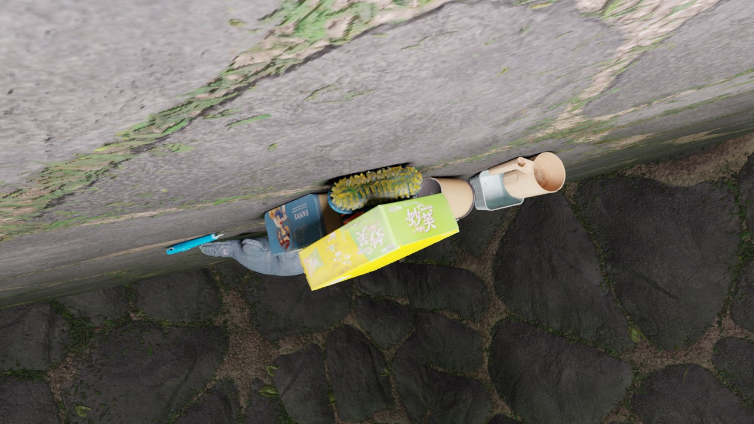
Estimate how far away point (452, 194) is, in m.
1.077
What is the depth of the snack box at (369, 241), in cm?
85.4
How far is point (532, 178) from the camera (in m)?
1.096
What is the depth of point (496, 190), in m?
1.204
